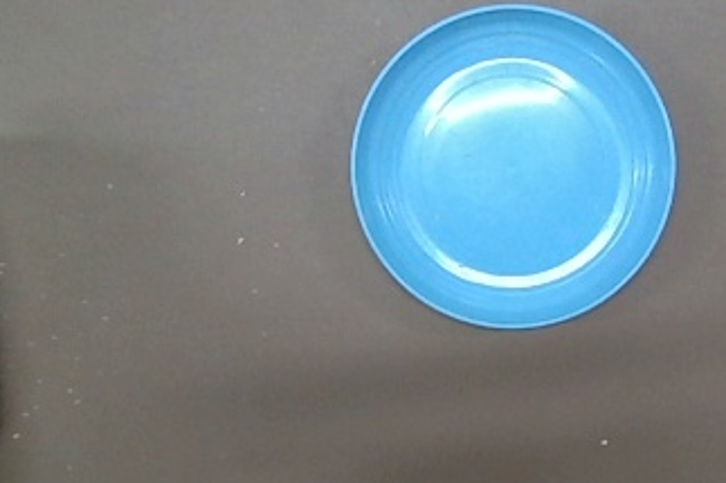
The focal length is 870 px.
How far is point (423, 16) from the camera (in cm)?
55.1
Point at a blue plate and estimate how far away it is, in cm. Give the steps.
Location: (513, 156)
Endpoints: (400, 280), (628, 52)
Span in the image = sqrt((628 - 400)^2 + (280 - 52)^2) = 322 px
Actual span: about 19.8 cm
Depth = focal length * actual span / span in the image = 870 * 19.8 / 322 = 53.5 cm
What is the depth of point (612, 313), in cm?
56.3
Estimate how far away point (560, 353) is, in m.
0.56
